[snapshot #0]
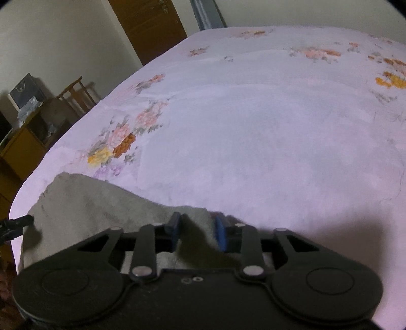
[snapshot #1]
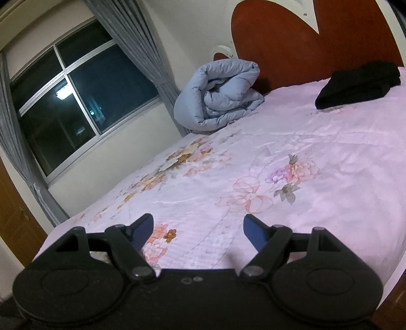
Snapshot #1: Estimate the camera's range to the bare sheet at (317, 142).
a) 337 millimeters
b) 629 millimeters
a

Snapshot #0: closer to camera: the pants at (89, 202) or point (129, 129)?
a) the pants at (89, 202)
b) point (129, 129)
a

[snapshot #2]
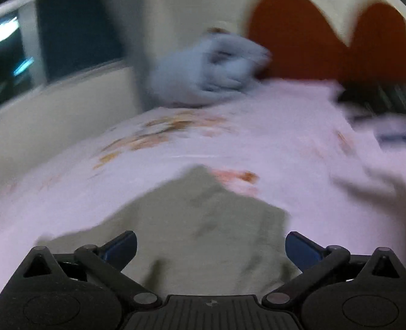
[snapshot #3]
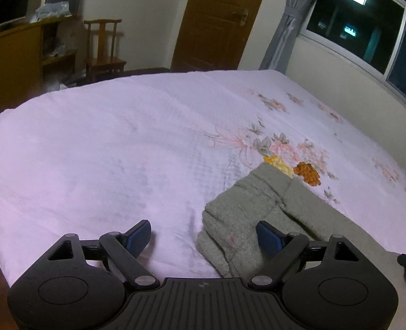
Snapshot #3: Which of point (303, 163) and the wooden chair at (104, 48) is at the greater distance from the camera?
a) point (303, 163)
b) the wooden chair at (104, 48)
b

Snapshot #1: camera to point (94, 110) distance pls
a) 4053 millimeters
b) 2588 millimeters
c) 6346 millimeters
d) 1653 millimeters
d

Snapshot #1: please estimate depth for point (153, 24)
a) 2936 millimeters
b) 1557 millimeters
b

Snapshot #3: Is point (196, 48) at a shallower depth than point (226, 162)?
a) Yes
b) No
b

